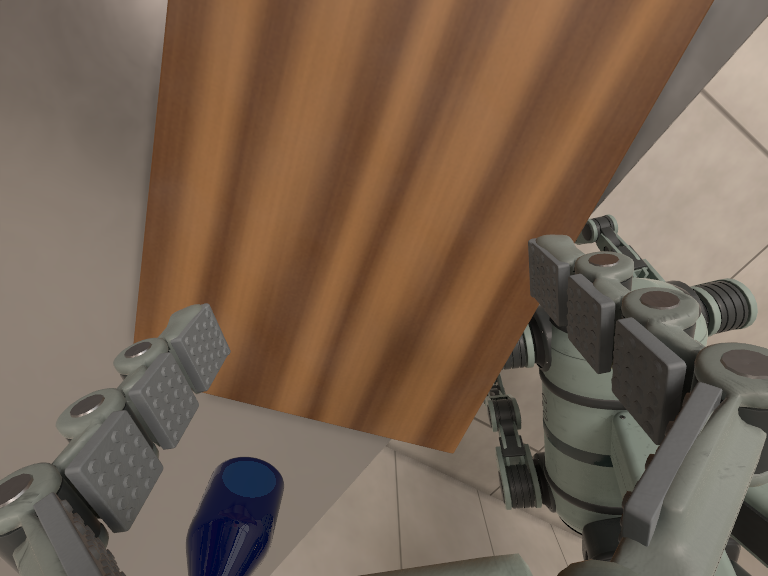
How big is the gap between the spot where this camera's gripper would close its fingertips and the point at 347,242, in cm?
11.3

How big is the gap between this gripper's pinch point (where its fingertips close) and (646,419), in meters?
0.091

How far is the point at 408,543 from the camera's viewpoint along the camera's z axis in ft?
4.219

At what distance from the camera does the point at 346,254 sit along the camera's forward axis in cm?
26.0

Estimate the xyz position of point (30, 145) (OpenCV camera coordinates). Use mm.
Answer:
(-215, -87, 247)

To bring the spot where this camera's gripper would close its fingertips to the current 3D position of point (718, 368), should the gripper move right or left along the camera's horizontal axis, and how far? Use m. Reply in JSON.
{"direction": "right", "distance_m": 0.065}

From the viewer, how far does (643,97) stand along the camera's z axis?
0.224 meters

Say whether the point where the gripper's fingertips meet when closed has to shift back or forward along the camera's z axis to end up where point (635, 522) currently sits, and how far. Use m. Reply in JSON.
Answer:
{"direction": "back", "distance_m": 0.094}

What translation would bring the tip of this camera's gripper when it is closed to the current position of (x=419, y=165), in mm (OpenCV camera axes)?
(26, -75, 87)

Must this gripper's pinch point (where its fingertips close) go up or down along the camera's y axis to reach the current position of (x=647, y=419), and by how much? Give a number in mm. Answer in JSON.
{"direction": "down", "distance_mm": 25}

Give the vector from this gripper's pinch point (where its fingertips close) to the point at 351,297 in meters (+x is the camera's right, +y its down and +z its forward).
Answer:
(-0.017, 0.003, 0.124)

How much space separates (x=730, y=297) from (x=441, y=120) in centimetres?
72.0

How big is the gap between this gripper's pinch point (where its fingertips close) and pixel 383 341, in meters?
0.144

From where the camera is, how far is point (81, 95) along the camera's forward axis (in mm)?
236

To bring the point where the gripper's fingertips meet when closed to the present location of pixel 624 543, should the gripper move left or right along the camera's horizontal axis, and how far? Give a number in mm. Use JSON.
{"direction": "right", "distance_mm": 39}

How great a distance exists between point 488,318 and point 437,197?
0.308 feet

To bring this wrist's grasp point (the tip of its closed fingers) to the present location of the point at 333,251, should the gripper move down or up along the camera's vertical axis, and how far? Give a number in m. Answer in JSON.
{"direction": "up", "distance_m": 0.027}

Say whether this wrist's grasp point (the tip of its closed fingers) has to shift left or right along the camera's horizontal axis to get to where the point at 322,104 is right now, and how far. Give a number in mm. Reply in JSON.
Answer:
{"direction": "left", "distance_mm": 29}

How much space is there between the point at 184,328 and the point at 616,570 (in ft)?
0.420

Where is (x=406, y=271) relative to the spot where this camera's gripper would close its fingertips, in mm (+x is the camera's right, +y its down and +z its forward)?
(20, -15, 116)
